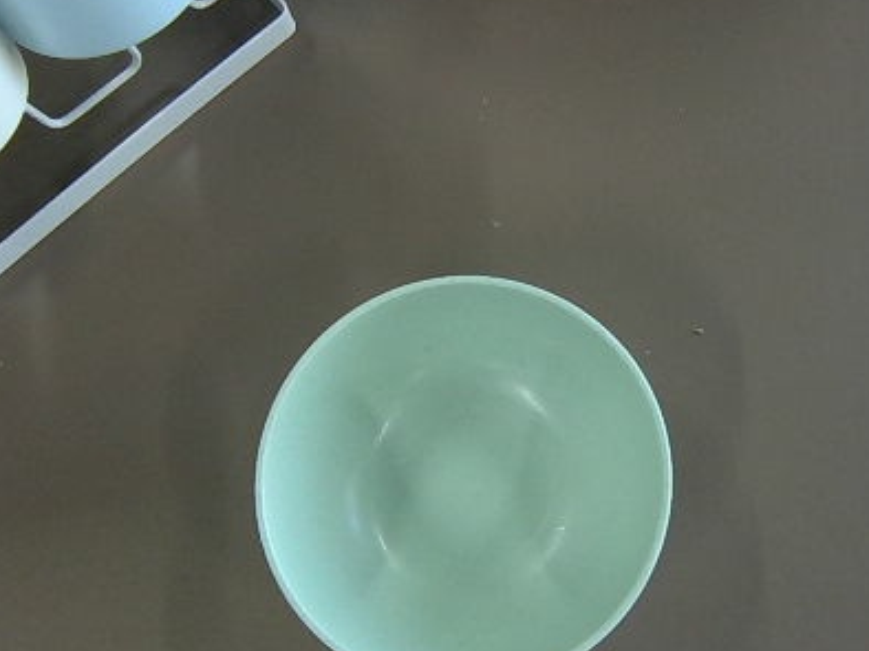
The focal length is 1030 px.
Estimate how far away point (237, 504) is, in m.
0.384
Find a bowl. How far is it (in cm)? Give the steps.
Position in the image: (342, 466)
Edges: (256, 485), (671, 485)
Size in the image = 671 - 256 = 415 px
True size ≈ 13.4 cm
Depth = focal length · true size / size in the image = 1030 · 13.4 / 415 = 33.3 cm
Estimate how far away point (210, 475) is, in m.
0.386
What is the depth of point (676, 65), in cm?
42.3
